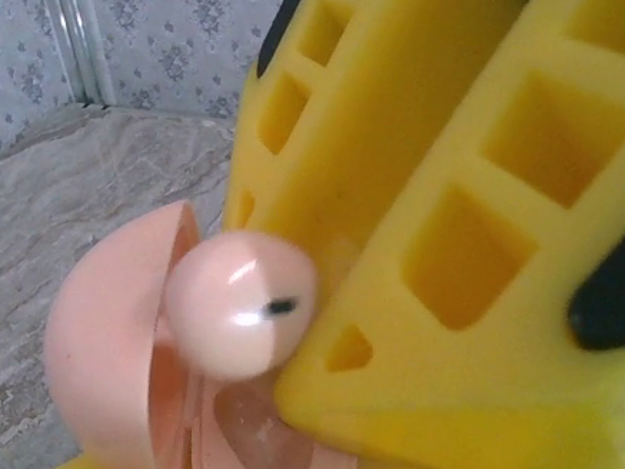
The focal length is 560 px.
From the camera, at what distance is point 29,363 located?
37.4 cm

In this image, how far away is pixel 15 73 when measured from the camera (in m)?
0.614

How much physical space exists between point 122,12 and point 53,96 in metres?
0.137

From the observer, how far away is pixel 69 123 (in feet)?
2.109

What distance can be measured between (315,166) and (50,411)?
35.6 centimetres

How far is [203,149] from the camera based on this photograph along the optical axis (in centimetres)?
59.1

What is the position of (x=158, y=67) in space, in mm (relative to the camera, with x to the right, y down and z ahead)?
(-198, -214, 705)

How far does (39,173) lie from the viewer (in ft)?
1.837

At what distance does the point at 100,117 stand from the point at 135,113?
42mm

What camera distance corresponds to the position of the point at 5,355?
1.243ft

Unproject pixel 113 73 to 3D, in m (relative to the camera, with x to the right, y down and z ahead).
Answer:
(-0.265, -0.215, 0.727)

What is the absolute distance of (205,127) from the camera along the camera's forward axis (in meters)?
0.625

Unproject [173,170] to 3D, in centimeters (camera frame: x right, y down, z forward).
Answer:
(-14.1, -6.5, 56.2)

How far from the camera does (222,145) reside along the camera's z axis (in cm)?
59.7

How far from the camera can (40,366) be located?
37.3 cm
